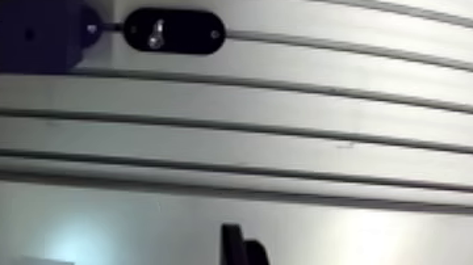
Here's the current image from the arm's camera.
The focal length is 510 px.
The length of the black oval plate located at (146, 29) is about 10.3 centimeters.
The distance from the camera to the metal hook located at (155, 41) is 46.6 centimeters.
